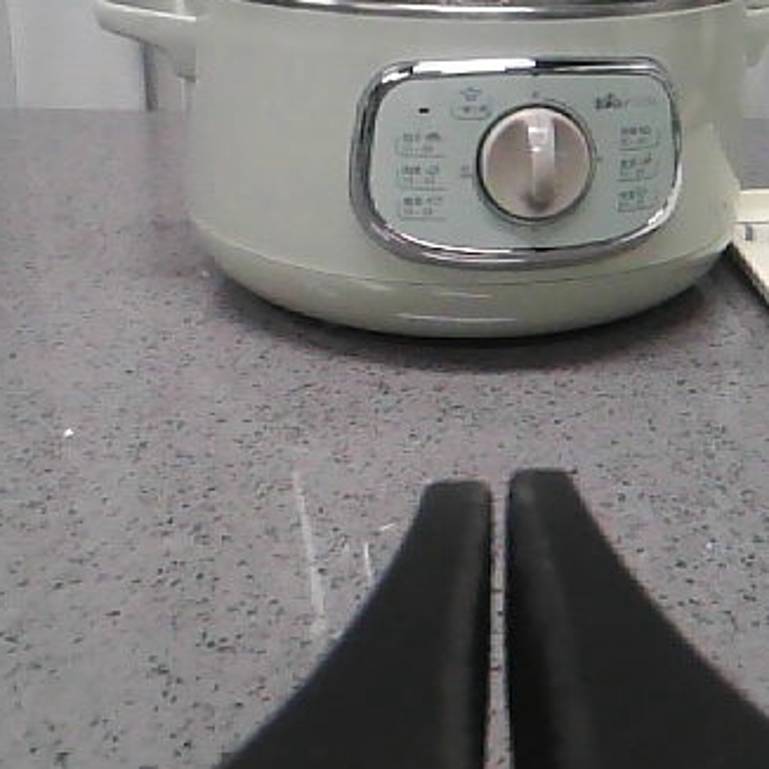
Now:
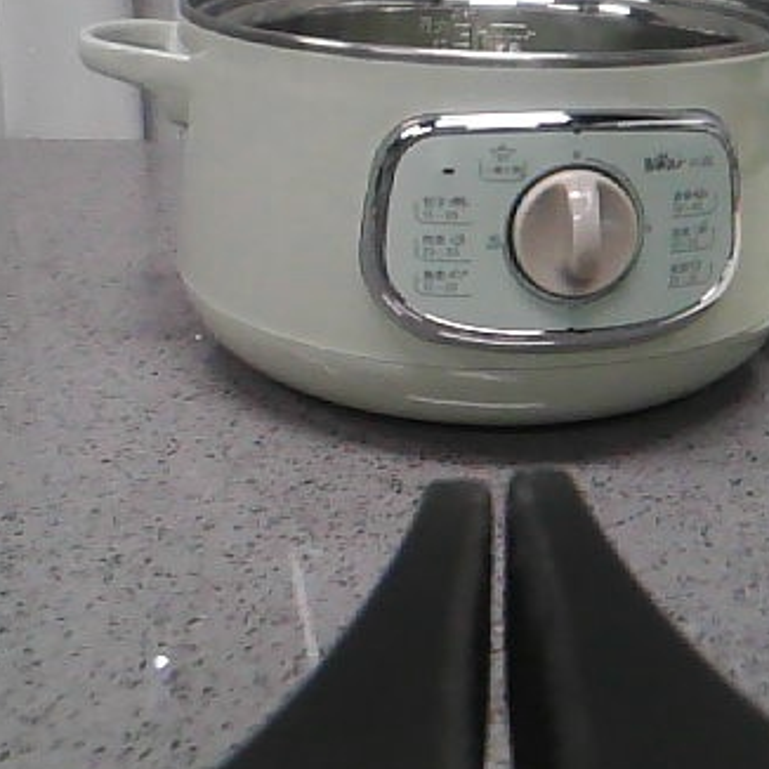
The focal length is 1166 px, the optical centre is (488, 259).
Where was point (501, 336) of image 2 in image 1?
[474, 254]
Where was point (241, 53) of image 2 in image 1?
[241, 13]
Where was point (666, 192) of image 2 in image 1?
[614, 127]
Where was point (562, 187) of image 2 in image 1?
[522, 123]
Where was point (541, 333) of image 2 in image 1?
[508, 252]
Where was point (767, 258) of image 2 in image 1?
[709, 190]
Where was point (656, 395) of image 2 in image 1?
[612, 310]
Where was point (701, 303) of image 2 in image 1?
[648, 225]
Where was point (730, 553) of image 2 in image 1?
[671, 435]
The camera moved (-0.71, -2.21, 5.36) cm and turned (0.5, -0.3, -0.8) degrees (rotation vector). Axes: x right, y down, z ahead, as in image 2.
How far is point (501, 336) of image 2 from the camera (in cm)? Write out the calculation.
Same point in image 1: (474, 254)
Lens distortion: small
Corrected for the turn = (474, 254) rotated by (-0.5, 0.3, 0.8) degrees = (480, 264)
Disparity in y = 264 - 336 = -72 px
Pixels from centre = 264 - 259 = 5 px
Depth = (focal length * move down - pixels from centre * move ahead) / disparity = (1166 * (-2.21) - 5 * 5.36) / (-72) = (-2576.86 - 26.8) / (-72) = -2603.66 / (-72) = 36.2 cm
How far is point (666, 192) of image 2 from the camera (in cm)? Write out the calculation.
Same point in image 1: (614, 127)
Lens distortion: small
Corrected for the turn = (614, 127) rotated by (-0.5, 0.3, 0.8) degrees = (622, 139)
Disparity in y = 139 - 192 = -53 px
Pixels from centre = 139 - 259 = -120 px
Depth = (focal length * move down - pixels from centre * move ahead) / disparity = (1166 * (-2.21) - (-120) * 5.36) / (-53) = (-2576.86 - (-643.2)) / (-53) = -1933.66 / (-53) = 36.5 cm
